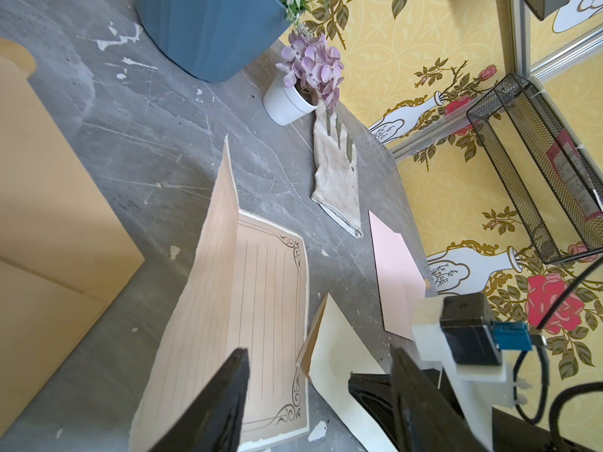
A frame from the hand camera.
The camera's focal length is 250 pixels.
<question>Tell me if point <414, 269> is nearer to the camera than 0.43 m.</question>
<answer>No.</answer>
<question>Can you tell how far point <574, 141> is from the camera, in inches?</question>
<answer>It's about 22.0 in away.</answer>
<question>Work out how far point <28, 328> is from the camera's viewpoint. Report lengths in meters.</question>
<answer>0.135 m, roughly.</answer>
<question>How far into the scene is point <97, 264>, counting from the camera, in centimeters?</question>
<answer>Around 16.1 cm.</answer>
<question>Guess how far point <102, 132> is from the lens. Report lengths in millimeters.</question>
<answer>Looks like 193 mm.</answer>
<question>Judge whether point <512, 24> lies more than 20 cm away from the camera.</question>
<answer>Yes.</answer>
